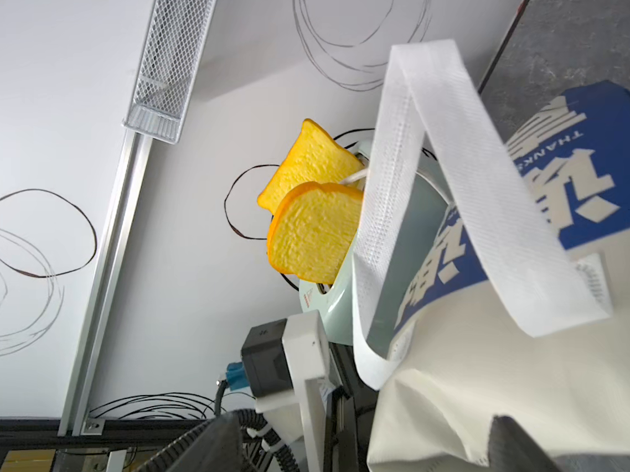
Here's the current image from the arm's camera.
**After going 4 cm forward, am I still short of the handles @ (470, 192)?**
yes

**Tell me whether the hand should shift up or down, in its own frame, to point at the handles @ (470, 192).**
up

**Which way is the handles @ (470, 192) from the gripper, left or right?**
right

